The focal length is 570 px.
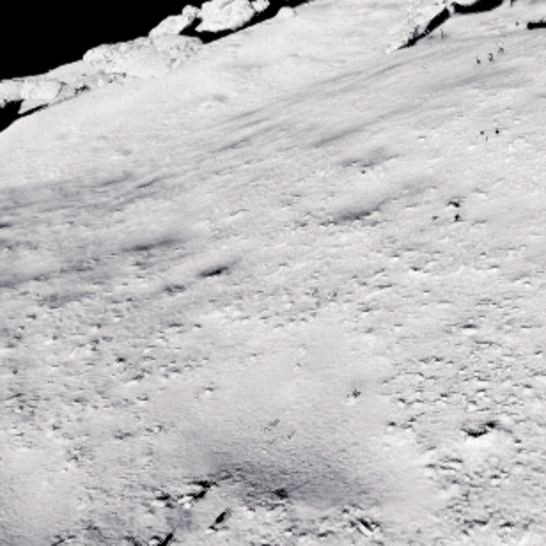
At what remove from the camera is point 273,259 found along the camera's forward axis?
505 cm

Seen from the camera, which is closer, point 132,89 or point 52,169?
point 52,169

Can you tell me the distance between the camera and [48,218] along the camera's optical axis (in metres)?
8.79

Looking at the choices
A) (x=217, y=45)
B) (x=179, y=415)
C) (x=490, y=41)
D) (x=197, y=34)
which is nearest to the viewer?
(x=179, y=415)

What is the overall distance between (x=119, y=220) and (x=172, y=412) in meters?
4.71

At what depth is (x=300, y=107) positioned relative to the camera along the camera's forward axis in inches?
377

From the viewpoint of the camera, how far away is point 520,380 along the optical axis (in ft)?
8.99

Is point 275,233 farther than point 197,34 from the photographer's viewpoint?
No

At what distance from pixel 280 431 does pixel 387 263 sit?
1808 mm

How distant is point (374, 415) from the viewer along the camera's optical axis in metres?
2.87

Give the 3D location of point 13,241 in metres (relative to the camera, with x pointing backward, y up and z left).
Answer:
(-8.00, 0.33, 3.36)

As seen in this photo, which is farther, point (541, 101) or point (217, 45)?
point (217, 45)

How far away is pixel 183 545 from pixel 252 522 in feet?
1.07

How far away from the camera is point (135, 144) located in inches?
467

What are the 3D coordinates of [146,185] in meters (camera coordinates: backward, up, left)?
(-8.91, 1.22, 1.82)

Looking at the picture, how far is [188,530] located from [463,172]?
4041 mm

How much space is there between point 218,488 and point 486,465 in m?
1.32

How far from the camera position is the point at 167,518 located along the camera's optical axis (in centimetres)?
267

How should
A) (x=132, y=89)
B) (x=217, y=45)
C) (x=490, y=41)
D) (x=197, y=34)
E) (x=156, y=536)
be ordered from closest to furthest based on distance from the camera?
(x=156, y=536), (x=490, y=41), (x=132, y=89), (x=217, y=45), (x=197, y=34)

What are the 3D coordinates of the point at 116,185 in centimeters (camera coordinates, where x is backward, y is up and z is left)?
(-974, 132, 246)

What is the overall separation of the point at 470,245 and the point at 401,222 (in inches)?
33.5

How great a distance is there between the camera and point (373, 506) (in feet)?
7.83

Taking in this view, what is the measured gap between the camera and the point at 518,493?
2.26m
